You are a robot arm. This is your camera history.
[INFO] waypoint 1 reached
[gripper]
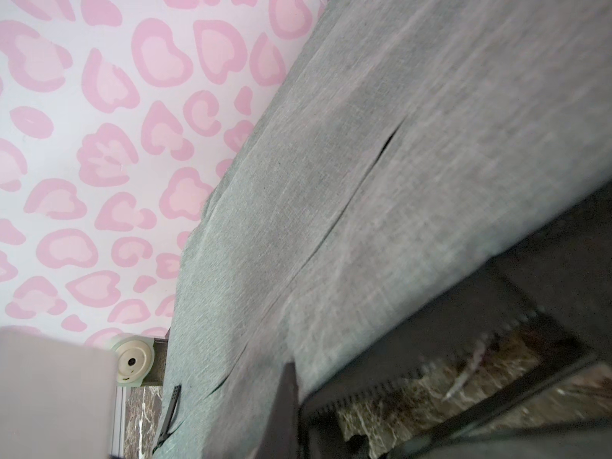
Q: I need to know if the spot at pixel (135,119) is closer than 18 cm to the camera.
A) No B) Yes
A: A)
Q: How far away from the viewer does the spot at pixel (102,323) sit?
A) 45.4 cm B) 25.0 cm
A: A)
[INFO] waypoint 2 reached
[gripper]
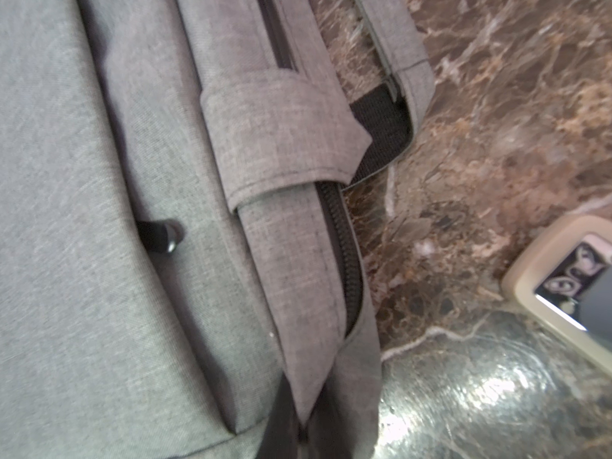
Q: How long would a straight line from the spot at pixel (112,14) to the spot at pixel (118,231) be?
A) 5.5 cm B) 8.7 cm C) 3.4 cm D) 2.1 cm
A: B)
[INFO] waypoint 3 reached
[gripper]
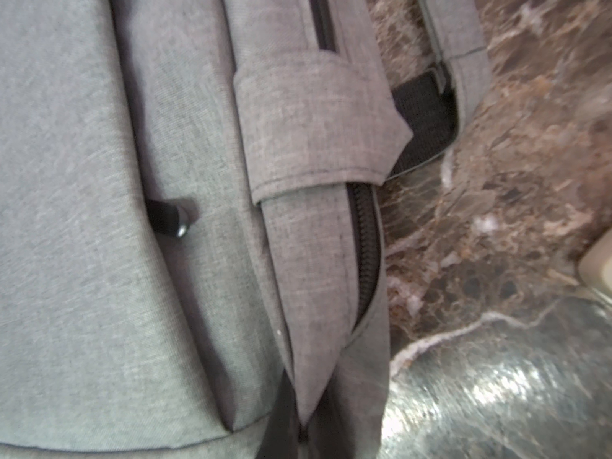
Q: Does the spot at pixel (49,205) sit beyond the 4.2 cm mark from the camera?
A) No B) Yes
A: B)
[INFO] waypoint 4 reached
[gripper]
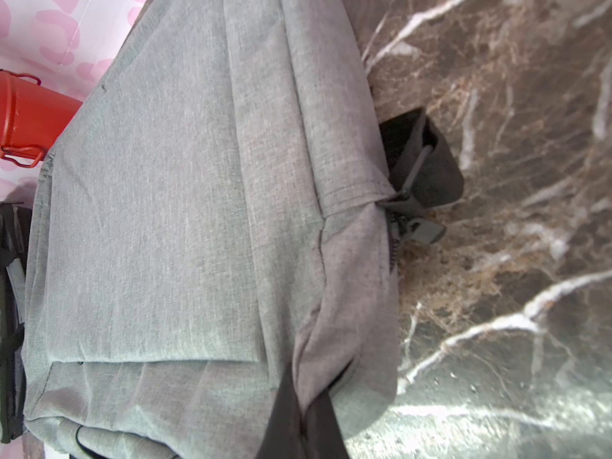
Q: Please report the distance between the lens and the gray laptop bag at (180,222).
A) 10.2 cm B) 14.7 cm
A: B)
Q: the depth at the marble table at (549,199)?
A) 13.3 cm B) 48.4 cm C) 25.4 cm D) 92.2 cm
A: A)
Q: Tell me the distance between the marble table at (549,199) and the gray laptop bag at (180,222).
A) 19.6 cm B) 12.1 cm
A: A)
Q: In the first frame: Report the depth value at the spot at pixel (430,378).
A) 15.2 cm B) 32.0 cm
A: A)
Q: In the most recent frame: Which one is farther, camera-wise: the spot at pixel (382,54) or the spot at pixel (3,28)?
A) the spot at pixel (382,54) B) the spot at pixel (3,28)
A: B)
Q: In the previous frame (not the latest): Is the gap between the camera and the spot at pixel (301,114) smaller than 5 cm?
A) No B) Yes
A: A)
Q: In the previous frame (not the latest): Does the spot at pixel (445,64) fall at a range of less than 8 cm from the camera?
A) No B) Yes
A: A)
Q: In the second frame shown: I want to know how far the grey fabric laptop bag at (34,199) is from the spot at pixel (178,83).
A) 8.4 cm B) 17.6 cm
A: A)
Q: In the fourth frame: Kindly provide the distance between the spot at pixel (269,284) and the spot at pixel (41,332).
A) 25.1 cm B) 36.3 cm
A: B)
